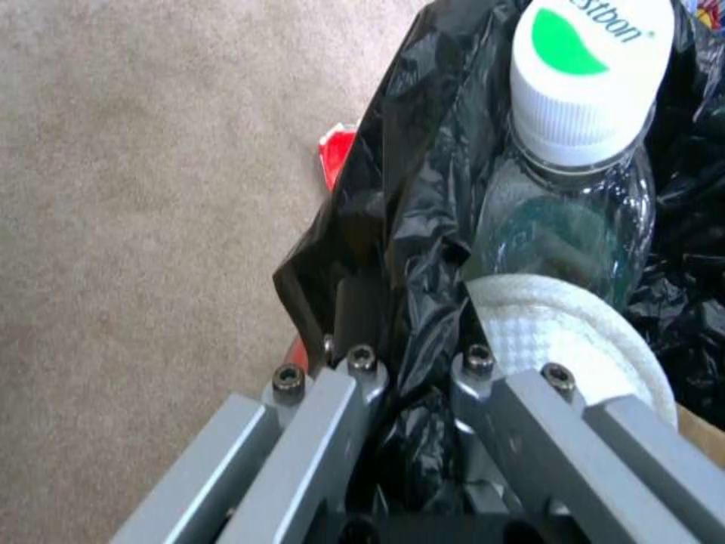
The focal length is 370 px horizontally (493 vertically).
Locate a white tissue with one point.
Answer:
(559, 332)

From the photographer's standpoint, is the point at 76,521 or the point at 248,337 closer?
the point at 76,521

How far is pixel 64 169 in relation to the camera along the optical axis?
0.416 m

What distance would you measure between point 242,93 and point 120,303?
0.982 ft

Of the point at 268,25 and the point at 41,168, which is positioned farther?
the point at 268,25

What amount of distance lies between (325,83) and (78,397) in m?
0.516

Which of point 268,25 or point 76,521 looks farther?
point 268,25

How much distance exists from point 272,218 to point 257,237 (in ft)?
0.112

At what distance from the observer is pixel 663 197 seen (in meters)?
0.182

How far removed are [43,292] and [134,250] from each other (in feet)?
0.290

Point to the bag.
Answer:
(411,362)

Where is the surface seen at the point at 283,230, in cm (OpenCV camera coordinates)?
(-11.4, -4.4, 53.9)

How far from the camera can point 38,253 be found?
38.2 cm

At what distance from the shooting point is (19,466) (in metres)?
0.328

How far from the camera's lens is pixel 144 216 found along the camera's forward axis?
44.6cm

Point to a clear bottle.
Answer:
(582, 151)

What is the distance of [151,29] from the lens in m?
0.525

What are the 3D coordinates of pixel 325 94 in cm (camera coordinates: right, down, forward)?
(-6.6, -23.9, 66.7)

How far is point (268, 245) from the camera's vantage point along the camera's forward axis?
519 mm

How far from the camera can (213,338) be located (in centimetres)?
44.5
